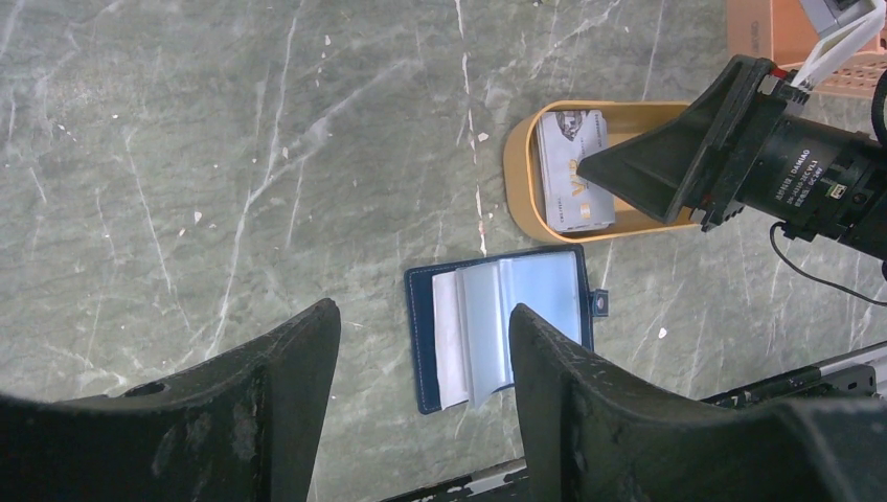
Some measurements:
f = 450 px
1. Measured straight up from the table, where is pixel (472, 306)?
about 0.023 metres
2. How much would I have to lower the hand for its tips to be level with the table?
about 0.172 metres
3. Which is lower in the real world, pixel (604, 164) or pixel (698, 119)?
pixel (604, 164)
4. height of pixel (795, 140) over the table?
about 0.150 metres
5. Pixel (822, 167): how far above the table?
about 0.159 metres
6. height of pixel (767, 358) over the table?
about 0.000 metres
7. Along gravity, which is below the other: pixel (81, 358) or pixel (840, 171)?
pixel (81, 358)
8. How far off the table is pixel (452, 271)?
about 0.016 metres
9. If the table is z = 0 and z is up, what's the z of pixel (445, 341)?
about 0.026 metres
